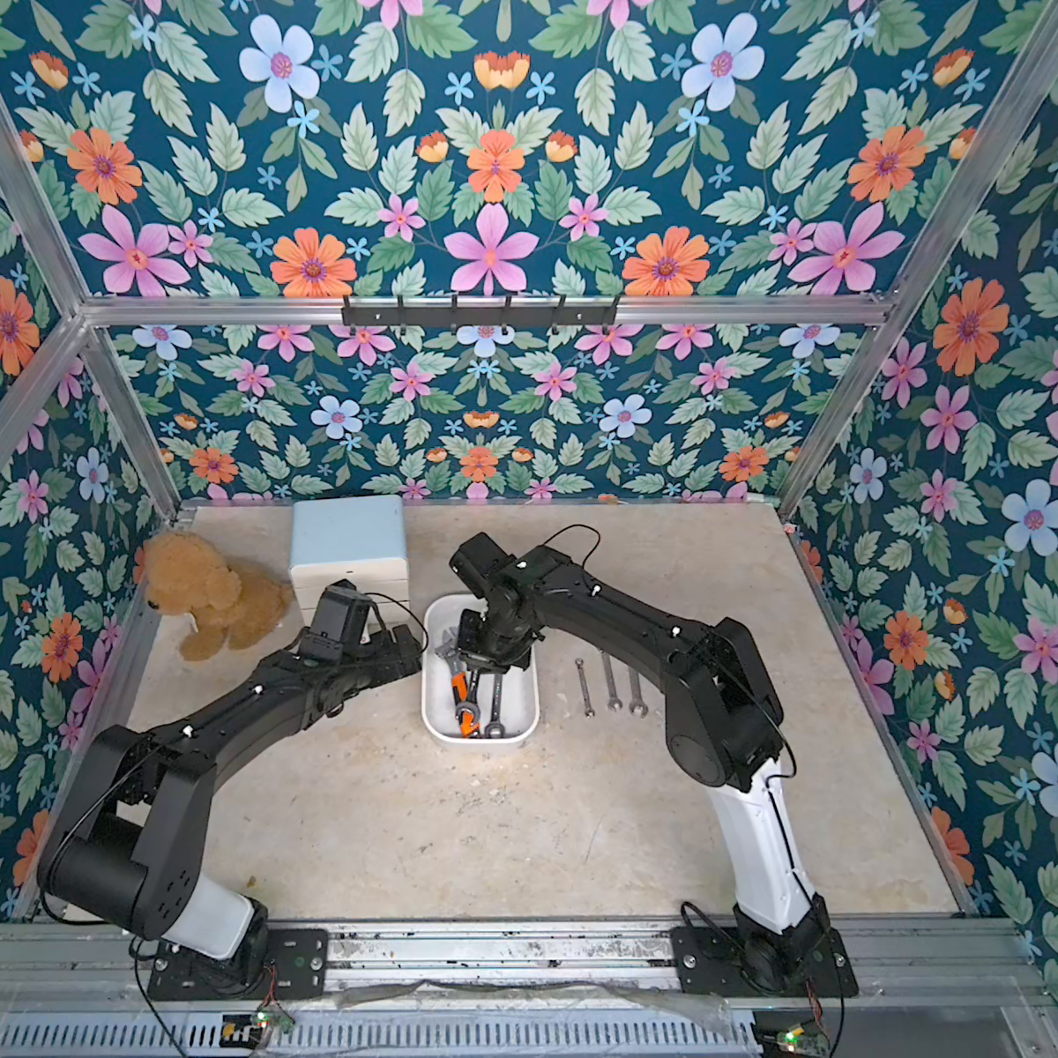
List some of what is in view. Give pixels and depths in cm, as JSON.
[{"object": "brown teddy bear", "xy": [226, 601], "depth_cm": 92.2}, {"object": "black hook rail", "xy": [509, 315], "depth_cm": 94.0}, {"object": "aluminium front rail", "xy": [4, 988], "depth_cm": 74.0}]
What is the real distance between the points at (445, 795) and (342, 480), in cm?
62.0
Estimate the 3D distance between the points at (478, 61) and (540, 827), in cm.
92.9
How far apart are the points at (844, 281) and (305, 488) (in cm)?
94.0
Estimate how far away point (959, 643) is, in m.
0.868
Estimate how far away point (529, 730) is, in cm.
87.2
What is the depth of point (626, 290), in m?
0.947
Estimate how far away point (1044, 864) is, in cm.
74.2
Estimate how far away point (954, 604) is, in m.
0.874
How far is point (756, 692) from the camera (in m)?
0.576
